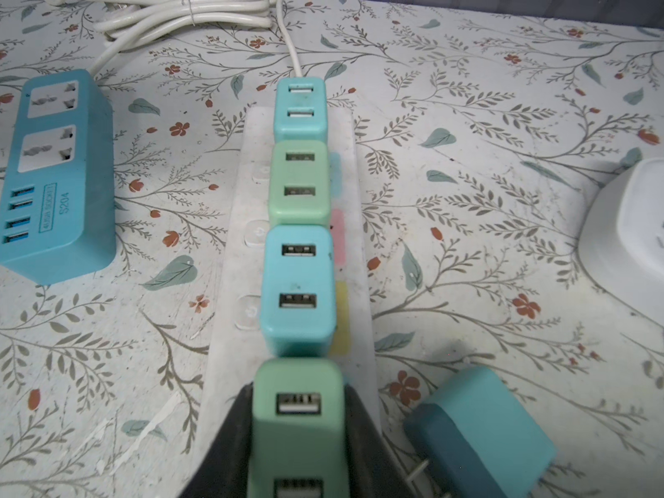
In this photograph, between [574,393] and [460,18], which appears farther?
[460,18]

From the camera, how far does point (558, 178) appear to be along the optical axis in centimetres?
23.4

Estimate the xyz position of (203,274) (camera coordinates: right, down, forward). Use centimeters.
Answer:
(-8.3, 1.5, 17.1)

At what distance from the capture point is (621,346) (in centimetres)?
18.1

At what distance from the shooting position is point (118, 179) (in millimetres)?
194

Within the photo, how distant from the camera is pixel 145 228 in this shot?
0.590 ft

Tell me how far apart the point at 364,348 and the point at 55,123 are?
0.248 meters

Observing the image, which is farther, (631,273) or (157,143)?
(157,143)

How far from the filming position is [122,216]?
18.2cm

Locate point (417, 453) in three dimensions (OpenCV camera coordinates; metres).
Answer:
(0.040, 0.092, 0.143)

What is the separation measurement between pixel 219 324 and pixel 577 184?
271 millimetres

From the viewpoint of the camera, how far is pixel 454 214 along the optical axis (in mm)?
210

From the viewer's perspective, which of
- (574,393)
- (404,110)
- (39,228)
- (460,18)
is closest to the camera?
(39,228)

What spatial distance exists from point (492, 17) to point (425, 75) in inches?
5.46

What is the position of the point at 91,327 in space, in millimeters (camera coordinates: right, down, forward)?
(-141, 43, 149)

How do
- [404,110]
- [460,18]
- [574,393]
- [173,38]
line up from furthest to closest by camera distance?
[460,18], [173,38], [404,110], [574,393]

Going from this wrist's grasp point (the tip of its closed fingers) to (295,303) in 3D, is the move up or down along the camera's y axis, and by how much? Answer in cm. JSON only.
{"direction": "up", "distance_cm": 3.1}

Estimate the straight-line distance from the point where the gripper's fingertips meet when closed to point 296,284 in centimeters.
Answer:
3.7

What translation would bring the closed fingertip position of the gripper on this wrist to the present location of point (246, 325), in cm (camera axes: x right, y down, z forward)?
(-2.9, -1.4, 3.7)

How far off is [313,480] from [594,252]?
0.208m

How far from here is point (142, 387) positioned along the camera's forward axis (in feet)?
0.461

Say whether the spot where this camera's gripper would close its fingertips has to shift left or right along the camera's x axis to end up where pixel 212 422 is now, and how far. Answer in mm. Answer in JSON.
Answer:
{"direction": "left", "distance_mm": 38}

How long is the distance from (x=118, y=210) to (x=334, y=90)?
205 mm

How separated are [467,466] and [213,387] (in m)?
0.110

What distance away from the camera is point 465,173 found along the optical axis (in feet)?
0.749

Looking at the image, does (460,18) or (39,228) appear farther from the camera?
(460,18)

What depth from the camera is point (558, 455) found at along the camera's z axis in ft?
0.502
